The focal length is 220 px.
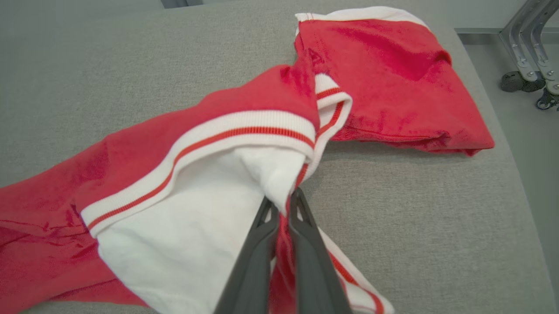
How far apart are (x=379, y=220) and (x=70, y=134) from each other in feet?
1.082

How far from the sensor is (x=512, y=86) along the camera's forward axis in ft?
1.991

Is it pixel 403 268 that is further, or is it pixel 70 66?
pixel 70 66

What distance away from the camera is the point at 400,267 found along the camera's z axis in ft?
0.565

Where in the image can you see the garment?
(244,100)

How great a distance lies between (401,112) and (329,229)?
0.112m

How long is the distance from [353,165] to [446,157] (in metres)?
0.090

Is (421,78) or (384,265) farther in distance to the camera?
(421,78)

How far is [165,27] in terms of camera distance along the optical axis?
29.7cm

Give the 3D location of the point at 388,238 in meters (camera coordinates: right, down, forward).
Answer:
(0.091, 0.054, 0.179)

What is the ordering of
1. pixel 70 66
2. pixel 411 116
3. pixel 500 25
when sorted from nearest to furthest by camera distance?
pixel 411 116 < pixel 70 66 < pixel 500 25

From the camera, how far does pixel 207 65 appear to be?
10.02 inches

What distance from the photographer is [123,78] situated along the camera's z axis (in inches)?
10.07

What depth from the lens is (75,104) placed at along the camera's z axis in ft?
0.807

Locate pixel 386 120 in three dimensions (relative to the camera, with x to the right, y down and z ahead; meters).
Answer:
(0.083, -0.042, 0.166)

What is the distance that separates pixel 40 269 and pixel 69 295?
0.032 m

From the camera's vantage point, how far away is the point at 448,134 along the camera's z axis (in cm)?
15.5

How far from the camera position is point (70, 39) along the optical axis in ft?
1.015
